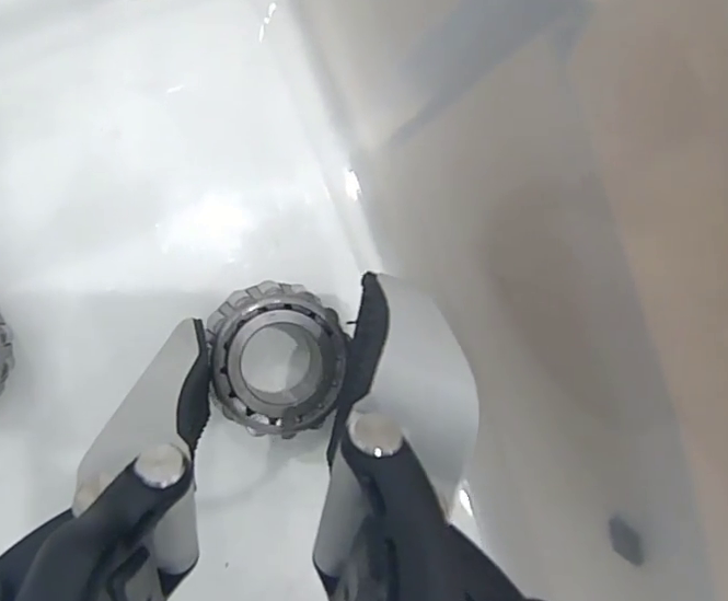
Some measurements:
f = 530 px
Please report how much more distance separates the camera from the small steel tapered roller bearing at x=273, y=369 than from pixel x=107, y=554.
6.8 centimetres.

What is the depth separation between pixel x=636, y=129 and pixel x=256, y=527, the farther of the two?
6.5 centimetres.

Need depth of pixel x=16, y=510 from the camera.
11.6 centimetres.

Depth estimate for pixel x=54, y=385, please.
11.9 centimetres.

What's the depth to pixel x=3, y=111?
11.5 centimetres.

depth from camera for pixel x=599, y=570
11.4 centimetres.

